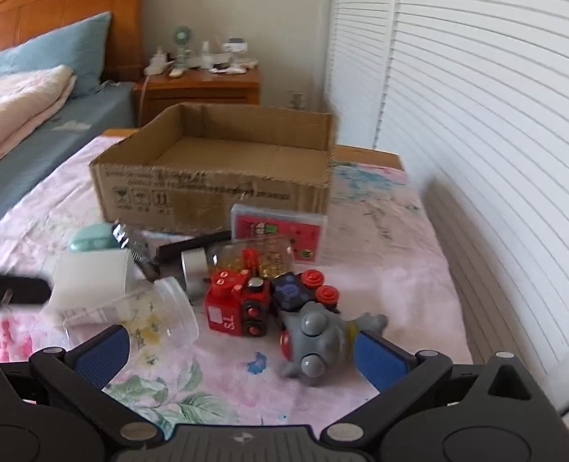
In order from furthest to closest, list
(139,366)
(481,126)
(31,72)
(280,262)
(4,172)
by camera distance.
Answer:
(31,72) → (4,172) → (481,126) → (280,262) → (139,366)

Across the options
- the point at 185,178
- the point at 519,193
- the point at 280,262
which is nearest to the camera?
the point at 280,262

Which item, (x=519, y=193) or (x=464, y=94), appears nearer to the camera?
(x=519, y=193)

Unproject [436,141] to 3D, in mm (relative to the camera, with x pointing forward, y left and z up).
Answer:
(615, -297, 172)

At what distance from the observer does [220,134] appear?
0.549 m

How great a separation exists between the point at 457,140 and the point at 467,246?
0.181m

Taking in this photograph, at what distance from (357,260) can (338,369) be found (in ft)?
0.432

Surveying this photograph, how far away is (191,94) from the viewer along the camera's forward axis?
3.940 ft

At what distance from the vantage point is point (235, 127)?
54.0cm

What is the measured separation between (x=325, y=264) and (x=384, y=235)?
0.089 meters

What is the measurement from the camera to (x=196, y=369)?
23.9 centimetres

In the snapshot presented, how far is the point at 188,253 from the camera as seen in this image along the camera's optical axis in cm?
28.2

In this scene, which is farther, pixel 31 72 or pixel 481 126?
pixel 31 72

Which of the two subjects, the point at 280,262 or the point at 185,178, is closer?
the point at 280,262

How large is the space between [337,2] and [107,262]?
4.942 ft

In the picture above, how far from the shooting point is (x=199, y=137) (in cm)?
55.4

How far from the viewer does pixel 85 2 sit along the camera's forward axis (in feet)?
3.571

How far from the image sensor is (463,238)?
1.762 feet

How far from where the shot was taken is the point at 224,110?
52.6 centimetres

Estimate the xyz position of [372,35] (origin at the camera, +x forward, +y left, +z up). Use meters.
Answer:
(0.939, -0.286, 0.601)

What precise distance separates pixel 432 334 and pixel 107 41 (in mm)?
1540

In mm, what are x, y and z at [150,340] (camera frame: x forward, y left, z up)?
(255, 106, -87)

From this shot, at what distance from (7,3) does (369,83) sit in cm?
167.5
